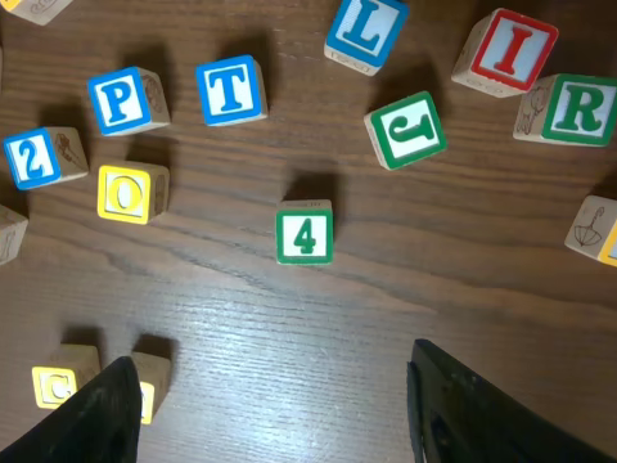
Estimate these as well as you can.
### which direction does the red-bordered cube located at x=510, y=43 need to be dragged to reach the yellow letter block located at x=133, y=181, right or left?
a) right
b) left
b)

### So in this frame, is the yellow-faced cube located at x=153, y=365 off to the left or the right of the gripper?
a) right
b) left
b)

### The yellow letter block located at x=133, y=181 doesn't move. Which direction in the frame, up or down, does the yellow-faced cube located at x=153, y=365 have to travel to reach it?
a) up
b) down
a)

